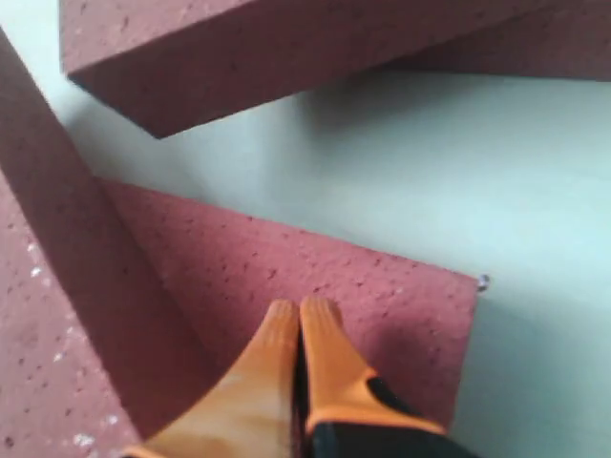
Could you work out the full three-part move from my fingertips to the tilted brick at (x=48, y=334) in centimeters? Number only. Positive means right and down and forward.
[-6.1, -0.4, -0.4]
